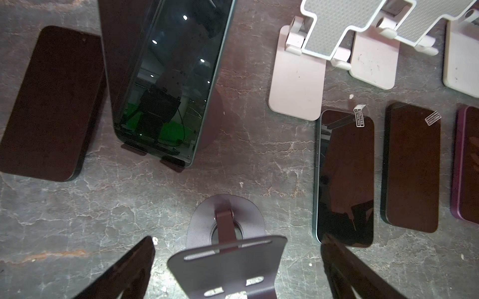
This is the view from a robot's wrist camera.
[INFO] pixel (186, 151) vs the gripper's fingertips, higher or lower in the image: Higher.
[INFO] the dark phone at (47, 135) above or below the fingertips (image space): Above.
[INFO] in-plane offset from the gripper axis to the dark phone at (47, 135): Left by 187 mm and up by 24 mm.
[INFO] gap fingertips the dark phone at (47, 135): 211 mm.
